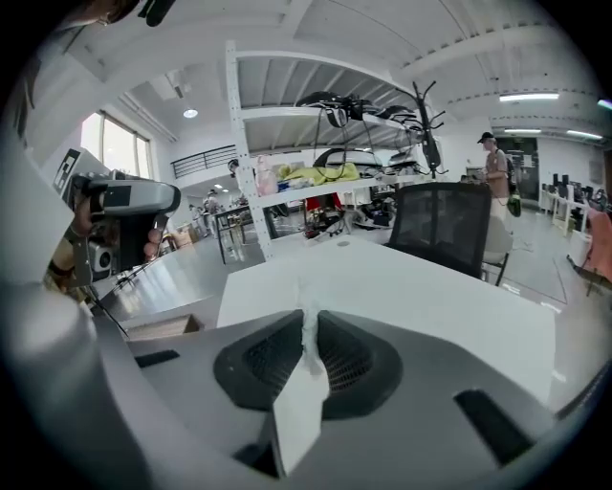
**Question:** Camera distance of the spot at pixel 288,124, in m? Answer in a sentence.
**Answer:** From where the picture was taken, the spot at pixel 288,124 is about 0.701 metres away.

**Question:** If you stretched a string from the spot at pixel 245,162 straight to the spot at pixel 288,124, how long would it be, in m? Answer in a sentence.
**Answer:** The spot at pixel 245,162 and the spot at pixel 288,124 are 0.385 metres apart.

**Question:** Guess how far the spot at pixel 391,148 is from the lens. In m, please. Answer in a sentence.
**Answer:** The spot at pixel 391,148 has a depth from the camera of 1.540 metres.

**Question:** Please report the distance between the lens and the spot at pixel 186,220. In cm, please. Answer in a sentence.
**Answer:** Along the camera's viewing axis, the spot at pixel 186,220 is 467.5 centimetres out.

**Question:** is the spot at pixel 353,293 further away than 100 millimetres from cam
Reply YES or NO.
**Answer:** YES

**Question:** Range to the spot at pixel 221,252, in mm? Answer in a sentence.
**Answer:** The depth of the spot at pixel 221,252 is 1890 millimetres.

